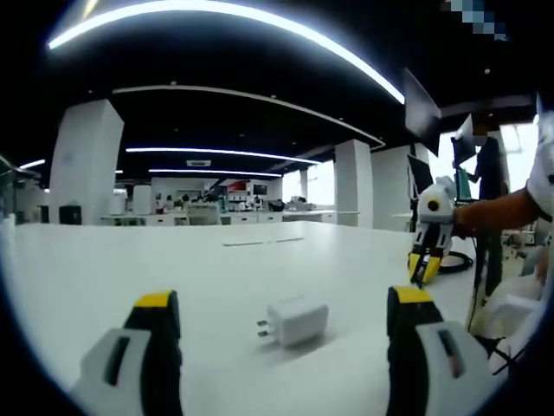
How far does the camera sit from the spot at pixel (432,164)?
Roughly 342.0 cm.
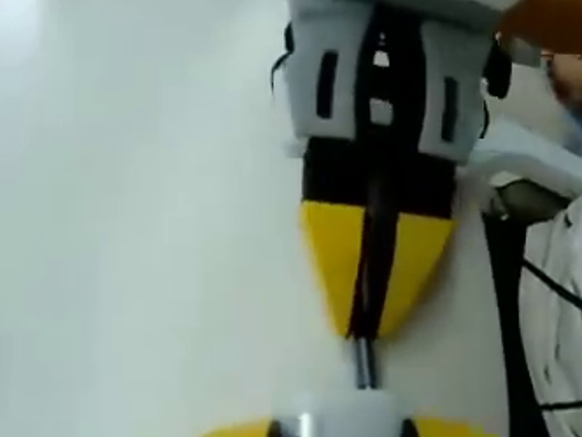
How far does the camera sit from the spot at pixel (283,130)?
Roughly 22.1 cm.
